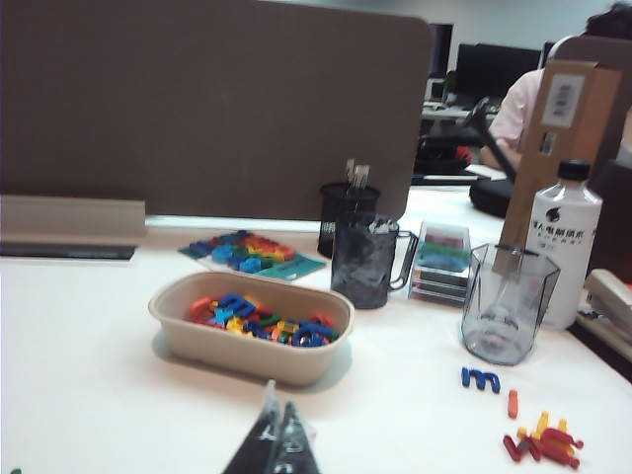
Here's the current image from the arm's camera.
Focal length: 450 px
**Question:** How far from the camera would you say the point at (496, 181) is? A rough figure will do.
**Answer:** Approx. 40 inches

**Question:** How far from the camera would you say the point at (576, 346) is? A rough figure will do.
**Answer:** Approx. 19 inches

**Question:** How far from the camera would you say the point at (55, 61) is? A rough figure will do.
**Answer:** Approx. 24 inches

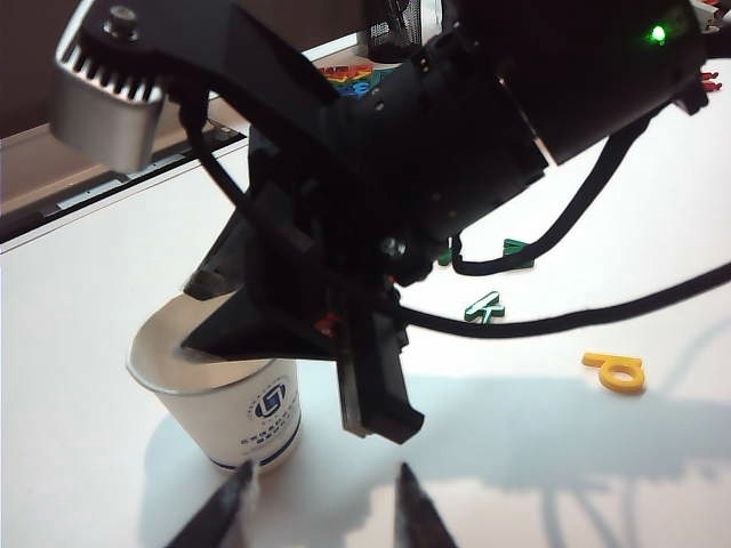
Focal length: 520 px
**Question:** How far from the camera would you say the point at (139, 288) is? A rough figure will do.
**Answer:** Approx. 16 inches

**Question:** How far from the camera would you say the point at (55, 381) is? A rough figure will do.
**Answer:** Approx. 13 inches

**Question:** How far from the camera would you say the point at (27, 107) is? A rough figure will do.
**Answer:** Approx. 21 inches

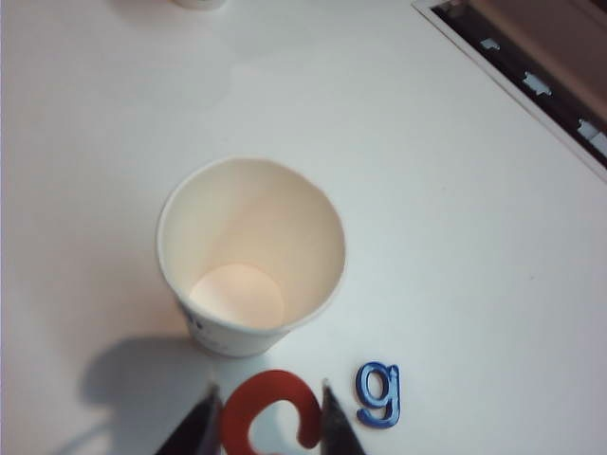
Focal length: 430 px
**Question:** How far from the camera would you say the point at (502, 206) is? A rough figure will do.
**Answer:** Approx. 13 inches

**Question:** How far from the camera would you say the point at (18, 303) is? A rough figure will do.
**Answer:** Approx. 8 inches

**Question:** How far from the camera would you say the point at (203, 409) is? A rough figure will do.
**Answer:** Approx. 3 inches

